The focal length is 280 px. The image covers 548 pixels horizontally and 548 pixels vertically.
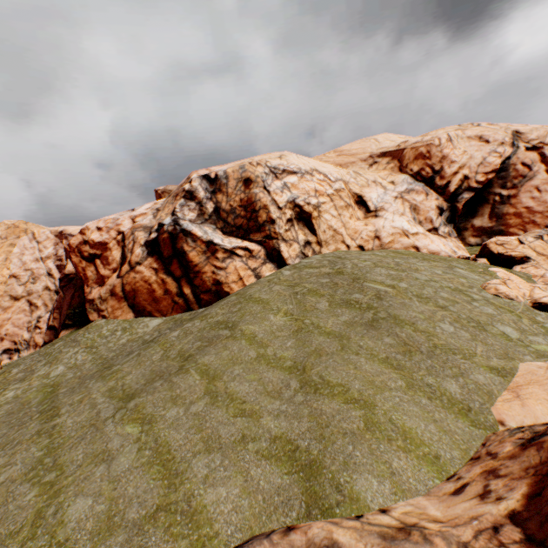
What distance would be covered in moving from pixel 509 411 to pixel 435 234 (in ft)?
89.7

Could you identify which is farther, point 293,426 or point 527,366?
point 527,366

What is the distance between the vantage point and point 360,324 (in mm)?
15278

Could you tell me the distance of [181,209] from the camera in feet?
90.5

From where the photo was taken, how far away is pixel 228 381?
12761 millimetres

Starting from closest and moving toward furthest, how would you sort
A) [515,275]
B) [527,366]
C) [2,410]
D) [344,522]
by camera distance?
[344,522] < [527,366] < [2,410] < [515,275]

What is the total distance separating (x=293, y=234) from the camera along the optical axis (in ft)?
86.1

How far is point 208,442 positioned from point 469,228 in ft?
128

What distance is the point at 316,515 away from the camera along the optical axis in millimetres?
7171

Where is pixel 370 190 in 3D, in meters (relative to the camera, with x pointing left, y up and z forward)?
(-11.72, 10.07, 33.61)

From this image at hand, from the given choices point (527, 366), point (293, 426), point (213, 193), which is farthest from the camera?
point (213, 193)

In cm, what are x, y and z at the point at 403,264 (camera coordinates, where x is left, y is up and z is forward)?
(-1040, 76, 2239)

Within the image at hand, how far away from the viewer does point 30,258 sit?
55.6 metres

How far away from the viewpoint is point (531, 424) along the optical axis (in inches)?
347

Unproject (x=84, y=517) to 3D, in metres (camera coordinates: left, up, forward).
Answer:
(5.50, -7.06, 8.12)

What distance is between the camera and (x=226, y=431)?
10.1 metres

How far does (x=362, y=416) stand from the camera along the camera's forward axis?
9.66 m

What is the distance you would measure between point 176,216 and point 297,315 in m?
16.7

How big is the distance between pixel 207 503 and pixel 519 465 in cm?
788

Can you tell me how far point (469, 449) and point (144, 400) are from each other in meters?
12.8

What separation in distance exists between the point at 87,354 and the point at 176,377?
48.2ft

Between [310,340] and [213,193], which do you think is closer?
[310,340]

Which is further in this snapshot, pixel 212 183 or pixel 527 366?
pixel 212 183
